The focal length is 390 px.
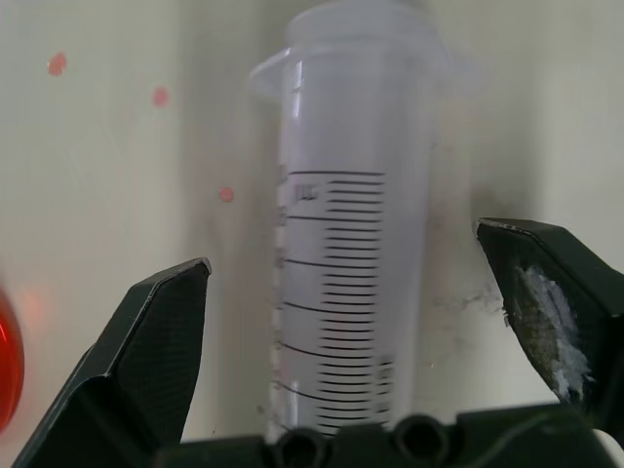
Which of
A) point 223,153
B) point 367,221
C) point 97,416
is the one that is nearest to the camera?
point 97,416

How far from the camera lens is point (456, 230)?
0.323 ft

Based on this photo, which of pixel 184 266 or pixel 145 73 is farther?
pixel 145 73

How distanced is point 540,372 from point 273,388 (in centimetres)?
5.6

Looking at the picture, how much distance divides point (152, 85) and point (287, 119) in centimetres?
7.0

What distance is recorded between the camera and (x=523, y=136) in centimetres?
9.8

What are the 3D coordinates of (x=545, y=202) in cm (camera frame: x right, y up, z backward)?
(6.2, 0.8, -9.9)

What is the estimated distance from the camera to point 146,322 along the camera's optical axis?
7.0cm

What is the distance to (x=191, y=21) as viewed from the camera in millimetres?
121

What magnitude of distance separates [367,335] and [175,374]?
3.9 centimetres

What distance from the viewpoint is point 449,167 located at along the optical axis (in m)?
0.097

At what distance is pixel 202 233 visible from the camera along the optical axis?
0.407 feet

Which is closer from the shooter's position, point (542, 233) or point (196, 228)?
point (542, 233)

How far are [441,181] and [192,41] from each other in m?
0.088

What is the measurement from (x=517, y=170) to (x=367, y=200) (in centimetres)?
4.6

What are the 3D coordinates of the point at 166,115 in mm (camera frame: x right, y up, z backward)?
(-46, 39, -126)

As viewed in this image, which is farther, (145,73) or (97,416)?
(145,73)

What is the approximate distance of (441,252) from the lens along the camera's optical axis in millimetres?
98

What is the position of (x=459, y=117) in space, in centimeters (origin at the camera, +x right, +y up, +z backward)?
(3.8, 2.9, -9.5)

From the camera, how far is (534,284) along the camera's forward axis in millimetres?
73

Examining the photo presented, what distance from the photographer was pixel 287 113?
0.265 feet

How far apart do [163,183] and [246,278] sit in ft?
0.138

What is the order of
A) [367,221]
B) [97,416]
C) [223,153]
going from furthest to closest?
[223,153]
[367,221]
[97,416]
